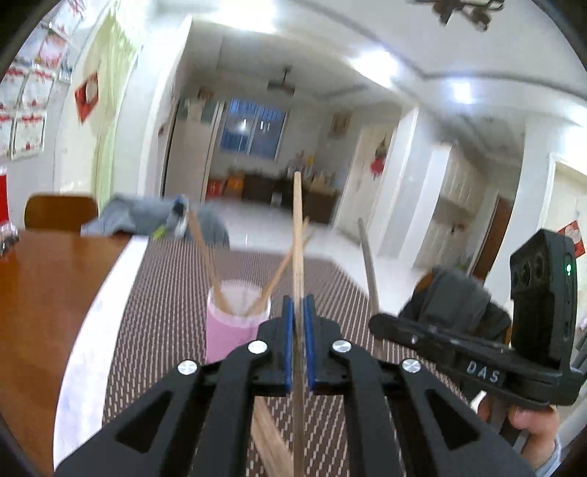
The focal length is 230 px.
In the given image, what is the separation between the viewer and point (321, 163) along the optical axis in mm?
4457

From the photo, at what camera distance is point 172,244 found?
0.559 metres

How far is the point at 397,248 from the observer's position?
10.279 feet

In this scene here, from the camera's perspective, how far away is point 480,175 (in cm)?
286.6

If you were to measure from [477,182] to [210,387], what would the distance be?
4.460 m

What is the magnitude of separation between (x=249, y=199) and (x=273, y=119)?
174.0 centimetres

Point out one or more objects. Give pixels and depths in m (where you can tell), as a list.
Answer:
- pink cup (235, 327): 0.231 m
- wooden table (44, 294)
- light wooden chopstick (298, 228): 0.151 m

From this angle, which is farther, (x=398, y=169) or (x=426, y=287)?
(x=398, y=169)

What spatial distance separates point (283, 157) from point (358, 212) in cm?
206.4

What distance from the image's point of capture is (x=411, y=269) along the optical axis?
3.043 m

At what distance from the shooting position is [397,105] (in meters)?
2.759

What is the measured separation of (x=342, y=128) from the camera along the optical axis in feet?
12.930

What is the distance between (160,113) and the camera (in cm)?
181.6

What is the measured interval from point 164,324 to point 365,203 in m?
3.481

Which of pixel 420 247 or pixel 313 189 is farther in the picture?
pixel 313 189

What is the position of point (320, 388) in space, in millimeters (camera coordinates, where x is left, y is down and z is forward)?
(-8, 47, 63)

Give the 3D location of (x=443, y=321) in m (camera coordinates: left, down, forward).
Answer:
(-0.483, 0.250, 0.592)

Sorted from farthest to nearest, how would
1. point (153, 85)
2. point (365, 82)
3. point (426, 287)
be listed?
point (365, 82), point (153, 85), point (426, 287)
